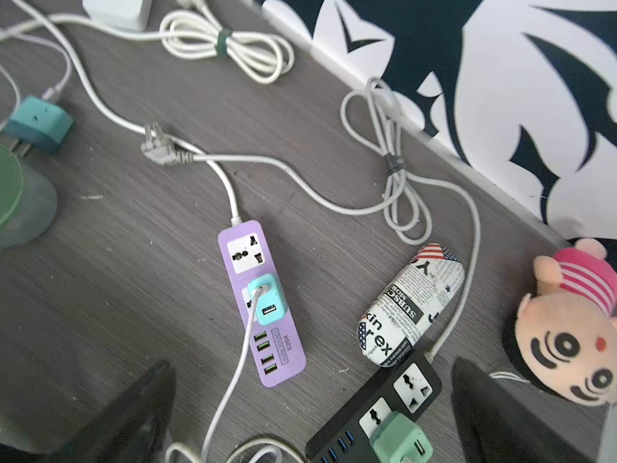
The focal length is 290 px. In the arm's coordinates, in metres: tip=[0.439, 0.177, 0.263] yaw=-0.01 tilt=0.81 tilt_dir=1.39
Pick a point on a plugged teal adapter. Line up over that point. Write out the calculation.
Plugged teal adapter: pixel (264, 302)
Spot straight below the gripper: (284, 333)
Offset right in the picture ≈ -0.021 m
Offset up in the picture ≈ 0.027 m
Picture right, in the arm's axes = (cos(yaw), sin(yaw)) = (cos(-0.01), sin(-0.01)) = (1.000, -0.010)
Picture up, in the arm's axes = (-sin(yaw), cos(yaw)) = (0.010, 1.000)
Move = offset right · picture right + offset up · picture up = -0.021 · (1.000, -0.010) + 0.027 · (0.010, 1.000) = (-0.021, 0.027) m
Target = tip + move = (0.439, 0.177) + (-0.021, 0.027) = (0.418, 0.204) m
Length of the move = √((-0.021)² + 0.027²) = 0.034 m
Lined up before the move (within 0.02 m)? 0.034 ≥ 0.02, so no
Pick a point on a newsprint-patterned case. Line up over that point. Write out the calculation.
Newsprint-patterned case: pixel (410, 304)
Spot straight below the gripper: (284, 333)
Offset right in the picture ≈ 0.142 m
Offset up in the picture ≈ 0.028 m
Picture right, in the arm's axes = (cos(yaw), sin(yaw)) = (cos(-0.01), sin(-0.01)) = (1.000, -0.010)
Picture up, in the arm's axes = (-sin(yaw), cos(yaw)) = (0.010, 1.000)
Move = offset right · picture right + offset up · picture up = 0.142 · (1.000, -0.010) + 0.028 · (0.010, 1.000) = (0.142, 0.027) m
Target = tip + move = (0.439, 0.177) + (0.142, 0.027) = (0.581, 0.204) m
Length of the move = √(0.142² + 0.027²) = 0.145 m
Lined up before the move (within 0.02 m)? 0.145 ≥ 0.02, so no
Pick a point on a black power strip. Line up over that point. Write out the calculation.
Black power strip: pixel (372, 411)
Spot straight below the gripper: (284, 333)
Offset right in the picture ≈ 0.097 m
Offset up in the picture ≈ -0.072 m
Picture right, in the arm's axes = (cos(yaw), sin(yaw)) = (cos(-0.01), sin(-0.01)) = (1.000, -0.010)
Picture up, in the arm's axes = (-sin(yaw), cos(yaw)) = (0.010, 1.000)
Move = offset right · picture right + offset up · picture up = 0.097 · (1.000, -0.010) + (-0.072) · (0.010, 1.000) = (0.096, -0.073) m
Target = tip + move = (0.439, 0.177) + (0.096, -0.073) = (0.535, 0.104) m
Length of the move = √(0.096² + (-0.073)²) = 0.121 m
Lined up before the move (within 0.02 m)? 0.121 ≥ 0.02, so no
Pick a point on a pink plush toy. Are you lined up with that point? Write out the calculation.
Pink plush toy: pixel (567, 341)
Spot straight below the gripper: (284, 333)
Offset right in the picture ≈ 0.297 m
Offset up in the picture ≈ -0.006 m
Picture right, in the arm's axes = (cos(yaw), sin(yaw)) = (cos(-0.01), sin(-0.01)) = (1.000, -0.010)
Picture up, in the arm's axes = (-sin(yaw), cos(yaw)) = (0.010, 1.000)
Move = offset right · picture right + offset up · picture up = 0.297 · (1.000, -0.010) + (-0.006) · (0.010, 1.000) = (0.297, -0.009) m
Target = tip + move = (0.439, 0.177) + (0.297, -0.009) = (0.736, 0.168) m
Length of the move = √(0.297² + (-0.009)²) = 0.297 m
Lined up (within 0.02 m)? 0.297 ≥ 0.02, so no
